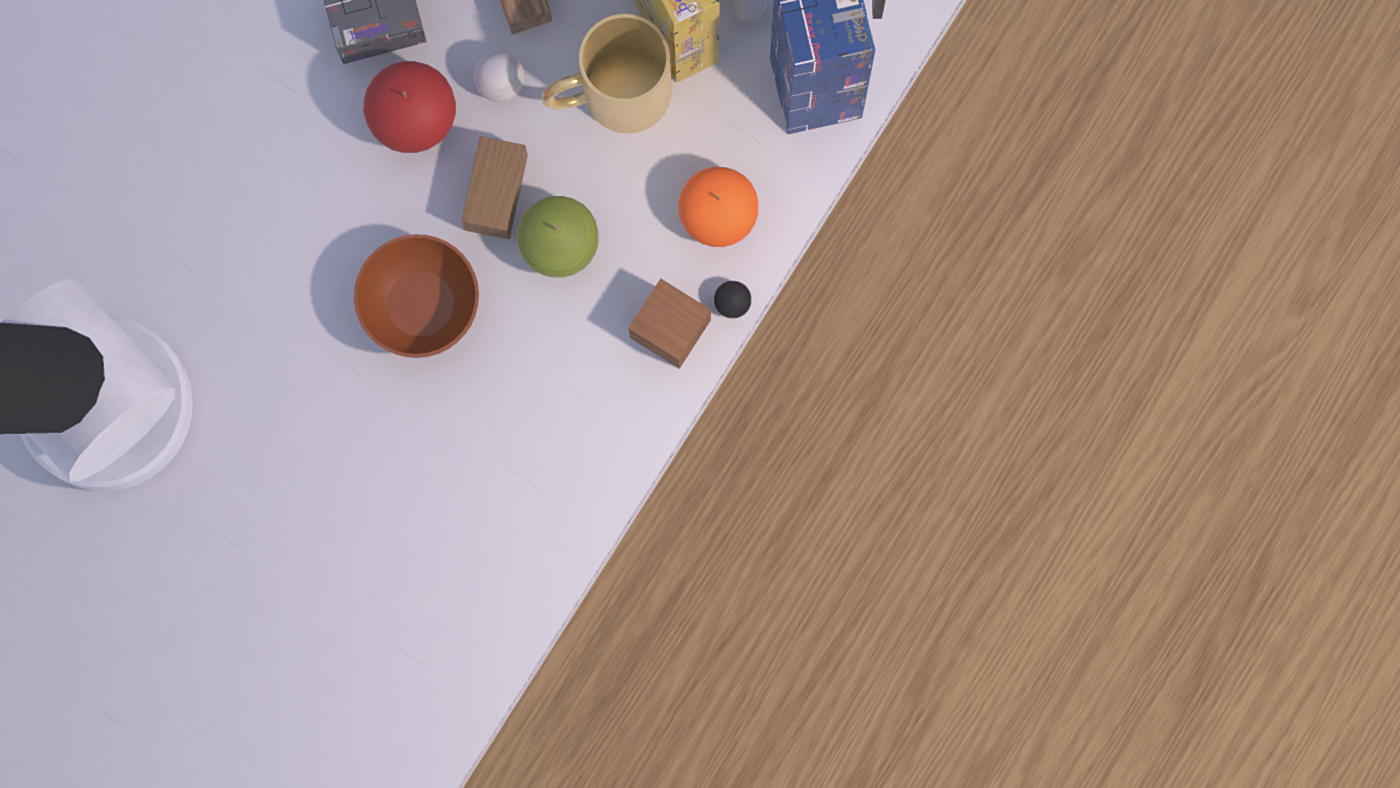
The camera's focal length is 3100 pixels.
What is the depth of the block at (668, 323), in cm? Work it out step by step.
Physical size ≈ 5.6 cm
Endpoints: (651, 351), (687, 295)
Size in the image = √((687 - 651)² + (351 - 295)²) = 67 px
Distance from the camera = focal length × physical size / size in the image = 3100 × 5.6 / 67 = 259.1 cm
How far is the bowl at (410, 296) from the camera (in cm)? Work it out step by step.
Physical size ≈ 10.3 cm
Endpoints: (354, 296), (478, 296)
Size in the image = 478 - 354 = 124 px
Distance from the camera = focal length × physical size / size in the image = 3100 × 10.3 / 124 = 257.5 cm
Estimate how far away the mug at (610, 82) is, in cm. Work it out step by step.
Physical size ≈ 9.6 cm
Endpoints: (597, 121), (635, 15)
Size in the image = √((635 - 597)² + (121 - 15)²) = 113 px
Distance from the camera = focal length × physical size / size in the image = 3100 × 9.6 / 113 = 263.4 cm
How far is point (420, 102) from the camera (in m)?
2.57
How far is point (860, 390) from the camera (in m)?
3.30
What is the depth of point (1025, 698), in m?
3.25
